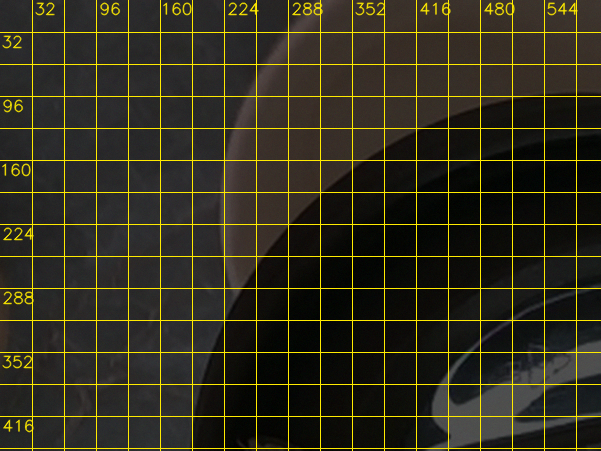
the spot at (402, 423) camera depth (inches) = 3.4
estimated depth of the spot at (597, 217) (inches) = 3.5
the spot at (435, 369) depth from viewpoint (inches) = 3.4
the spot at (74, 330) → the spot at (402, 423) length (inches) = 7.4
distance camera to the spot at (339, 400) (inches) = 3.6
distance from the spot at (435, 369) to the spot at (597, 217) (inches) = 0.9
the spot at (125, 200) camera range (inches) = 10.0
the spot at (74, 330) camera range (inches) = 10.2
